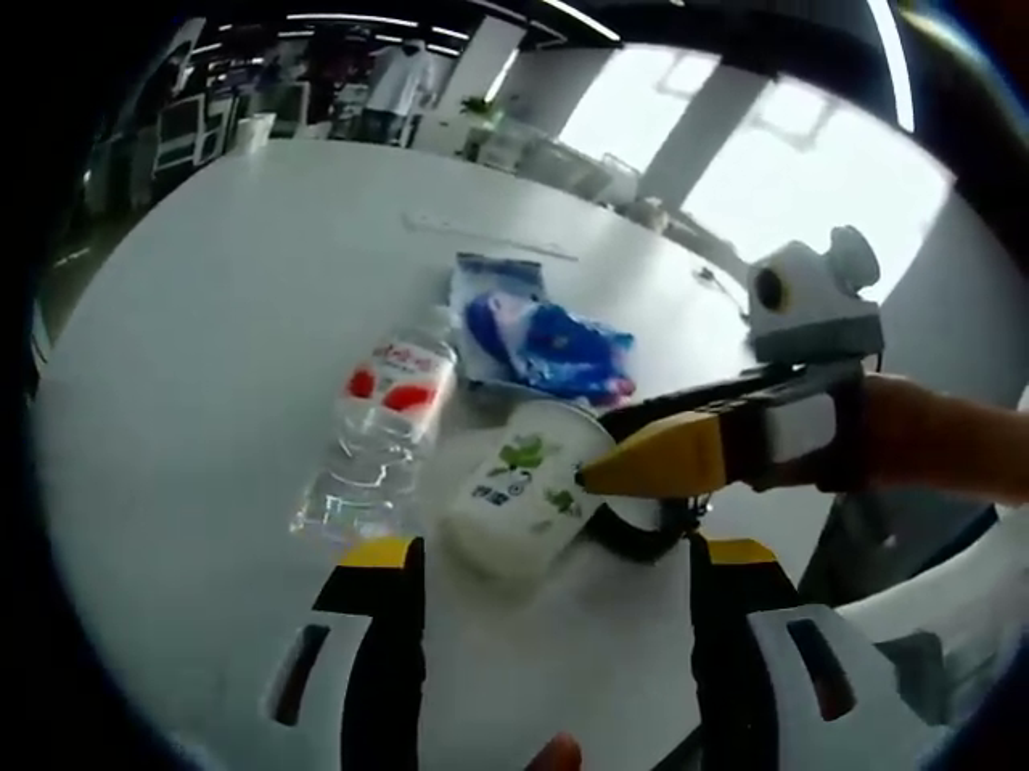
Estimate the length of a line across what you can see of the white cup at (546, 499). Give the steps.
Actual span ~ 5.4 cm
Edge pixels: (488, 457), (583, 526)
Span in pixels = sqrt((583 - 488)**2 + (526 - 457)**2) = 117 px
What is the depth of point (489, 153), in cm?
245.7
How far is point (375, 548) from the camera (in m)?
0.090
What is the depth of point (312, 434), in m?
0.163
